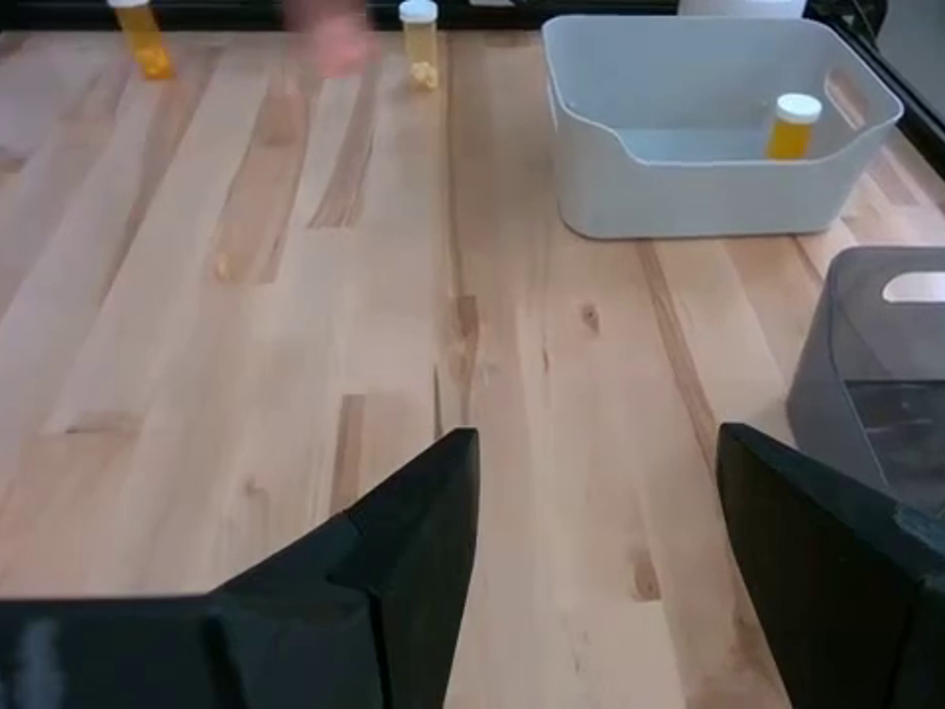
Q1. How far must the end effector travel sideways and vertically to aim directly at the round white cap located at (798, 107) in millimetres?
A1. right 136 millimeters, up 58 millimeters

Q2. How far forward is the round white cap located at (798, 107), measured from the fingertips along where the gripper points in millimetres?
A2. about 312 millimeters

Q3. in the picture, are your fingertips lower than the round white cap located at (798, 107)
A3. yes

